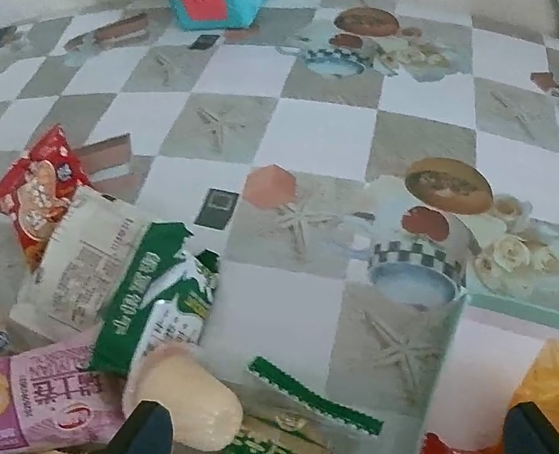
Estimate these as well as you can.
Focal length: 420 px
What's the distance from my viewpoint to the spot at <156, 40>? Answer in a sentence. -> Seen from the camera, the spot at <156, 40> lies at a depth of 33.8cm.
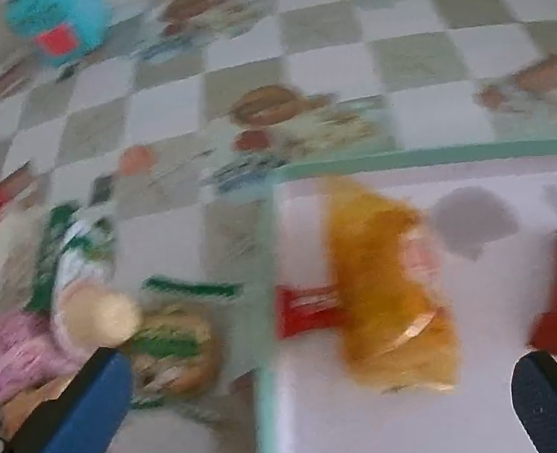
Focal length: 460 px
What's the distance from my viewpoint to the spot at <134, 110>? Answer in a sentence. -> Seen from the camera, the spot at <134, 110> lies at a depth of 34.9cm.
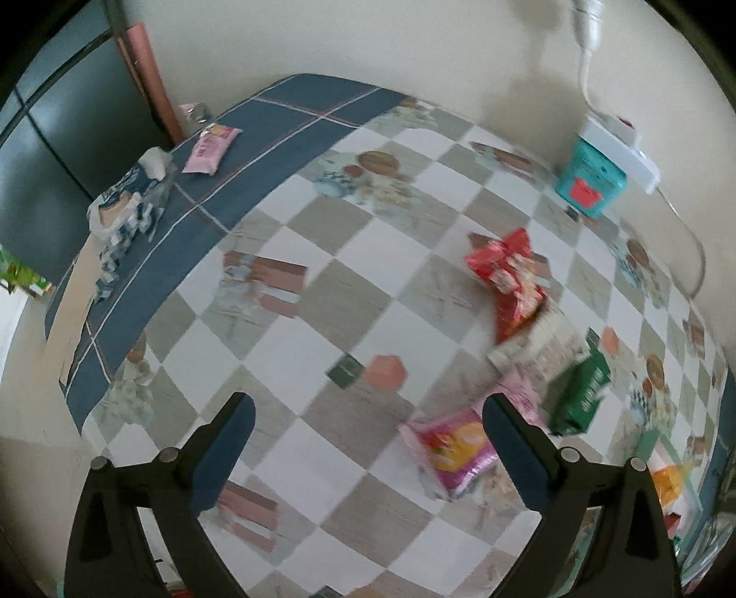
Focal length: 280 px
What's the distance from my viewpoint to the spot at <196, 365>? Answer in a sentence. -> Seen from the camera, the spot at <196, 365> lies at a depth of 21.2cm.
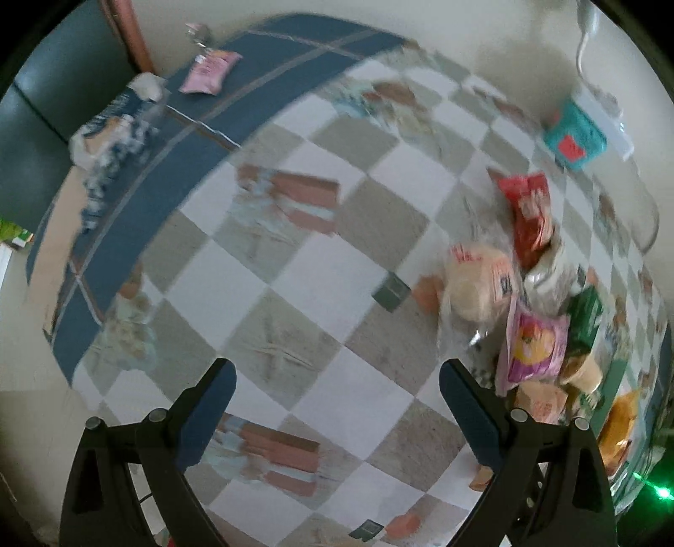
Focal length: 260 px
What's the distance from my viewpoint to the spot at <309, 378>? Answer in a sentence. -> Seen from the camera, the spot at <309, 378> lies at a depth of 16.8cm.
